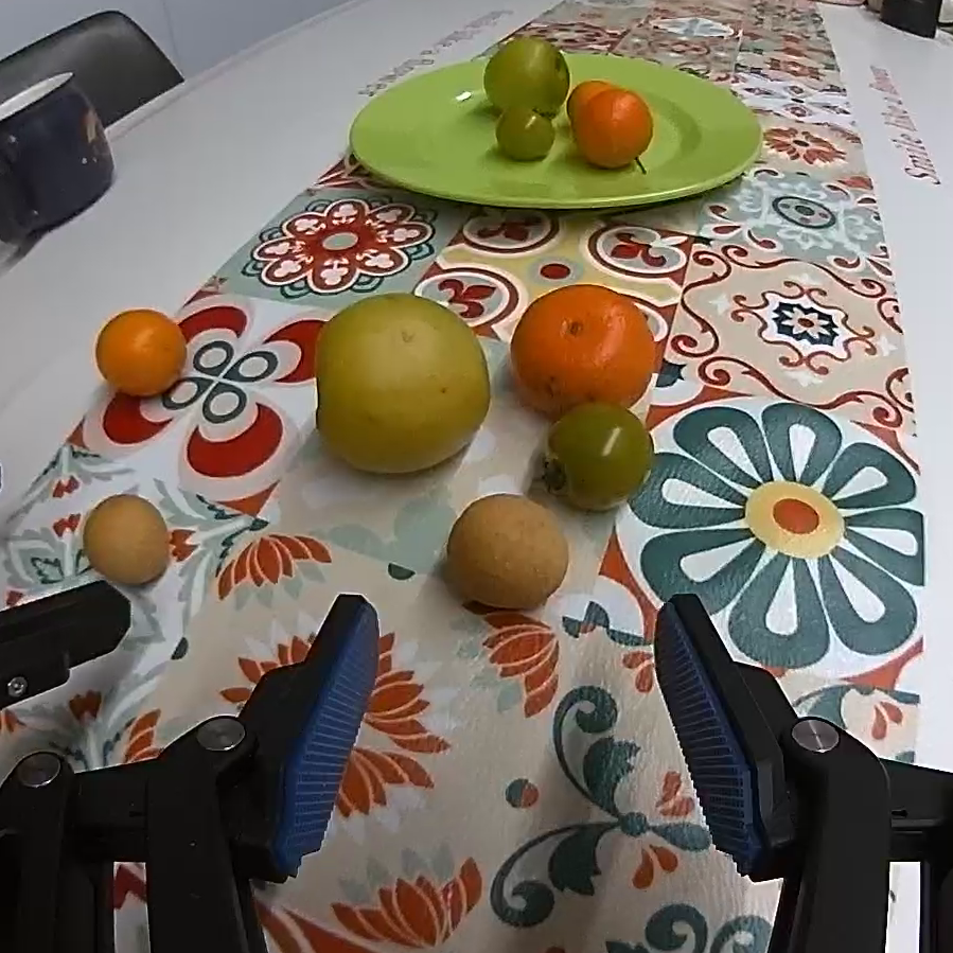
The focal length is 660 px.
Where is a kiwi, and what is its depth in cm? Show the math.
Position in the image: (509, 557)
Endpoints: (446, 552), (568, 552)
Size in pixels = 568 - 446 = 122 px
Real size ≈ 2.9 cm
Distance from the camera = focal length * real size / size in pixels = 660 * 2.9 / 122 = 15.7 cm
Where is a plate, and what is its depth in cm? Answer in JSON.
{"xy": [427, 136], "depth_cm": 33.0}
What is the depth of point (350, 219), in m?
0.290
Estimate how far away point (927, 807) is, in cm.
6.4
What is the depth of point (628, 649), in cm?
15.2
